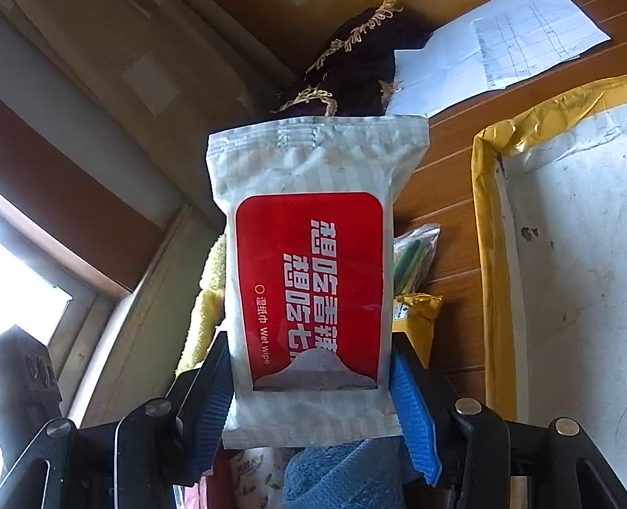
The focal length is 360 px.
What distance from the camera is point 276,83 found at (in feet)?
2.04

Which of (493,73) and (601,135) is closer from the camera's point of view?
(601,135)

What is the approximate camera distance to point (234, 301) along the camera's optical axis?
10.4 cm

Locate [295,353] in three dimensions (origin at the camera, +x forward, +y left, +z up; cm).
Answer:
(10.5, 0.5, -3.0)

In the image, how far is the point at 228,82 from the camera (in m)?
0.52

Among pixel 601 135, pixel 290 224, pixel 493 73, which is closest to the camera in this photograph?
pixel 290 224

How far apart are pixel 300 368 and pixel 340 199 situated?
0.05 metres

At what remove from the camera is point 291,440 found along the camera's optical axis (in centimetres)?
10.7

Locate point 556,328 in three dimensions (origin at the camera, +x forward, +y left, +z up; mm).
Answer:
(136, -115, -36)

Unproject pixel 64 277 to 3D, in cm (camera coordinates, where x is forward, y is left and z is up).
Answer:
(43.5, 37.1, -3.7)

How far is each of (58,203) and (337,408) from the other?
439 millimetres

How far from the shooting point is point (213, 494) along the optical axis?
18.3 cm

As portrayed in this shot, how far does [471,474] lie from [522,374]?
103 millimetres

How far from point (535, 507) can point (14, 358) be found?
219 millimetres

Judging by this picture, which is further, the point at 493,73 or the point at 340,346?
the point at 493,73

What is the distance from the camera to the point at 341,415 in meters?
0.11

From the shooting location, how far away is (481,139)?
0.18 metres

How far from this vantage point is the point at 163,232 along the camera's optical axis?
465 millimetres

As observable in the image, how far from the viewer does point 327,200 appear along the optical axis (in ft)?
0.33

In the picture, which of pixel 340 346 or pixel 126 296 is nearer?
pixel 340 346

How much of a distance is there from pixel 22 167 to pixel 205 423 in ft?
1.50

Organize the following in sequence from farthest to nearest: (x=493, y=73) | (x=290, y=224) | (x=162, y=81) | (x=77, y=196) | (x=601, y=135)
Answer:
(x=162, y=81) > (x=77, y=196) > (x=493, y=73) > (x=601, y=135) > (x=290, y=224)

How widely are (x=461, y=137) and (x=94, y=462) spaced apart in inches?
12.61
